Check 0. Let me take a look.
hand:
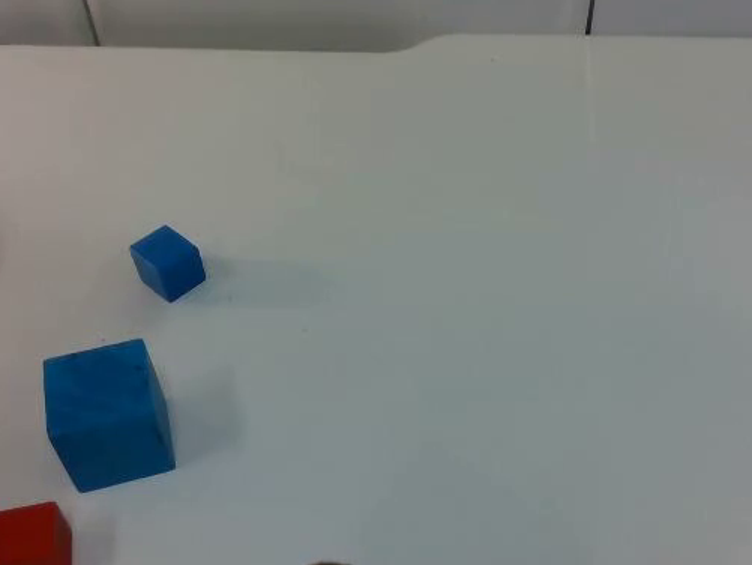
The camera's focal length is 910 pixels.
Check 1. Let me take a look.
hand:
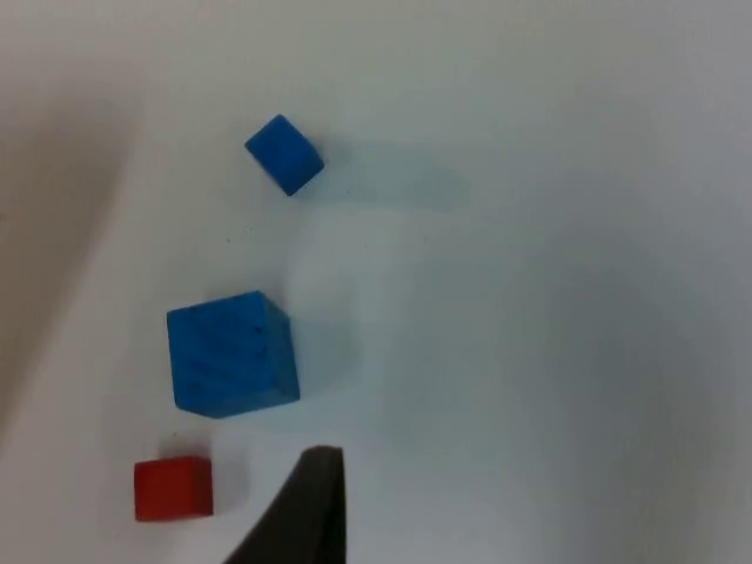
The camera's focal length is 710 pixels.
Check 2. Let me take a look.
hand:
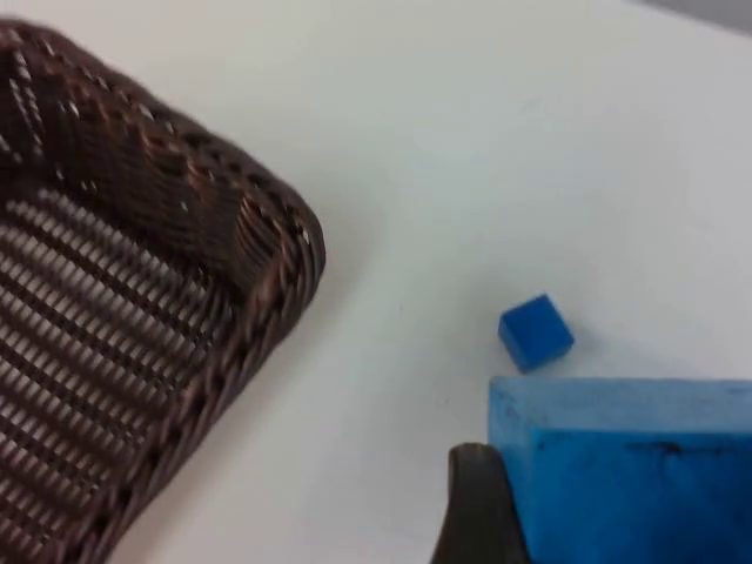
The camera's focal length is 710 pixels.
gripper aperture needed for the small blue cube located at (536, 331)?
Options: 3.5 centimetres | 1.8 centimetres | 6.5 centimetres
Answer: 3.5 centimetres
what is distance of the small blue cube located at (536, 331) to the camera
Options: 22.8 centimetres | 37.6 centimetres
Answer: 37.6 centimetres
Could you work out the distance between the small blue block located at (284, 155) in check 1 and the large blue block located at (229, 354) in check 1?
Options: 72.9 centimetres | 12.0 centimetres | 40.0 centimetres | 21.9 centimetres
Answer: 12.0 centimetres
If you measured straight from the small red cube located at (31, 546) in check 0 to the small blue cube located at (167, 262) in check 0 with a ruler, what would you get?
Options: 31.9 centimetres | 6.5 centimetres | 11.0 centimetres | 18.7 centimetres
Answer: 18.7 centimetres
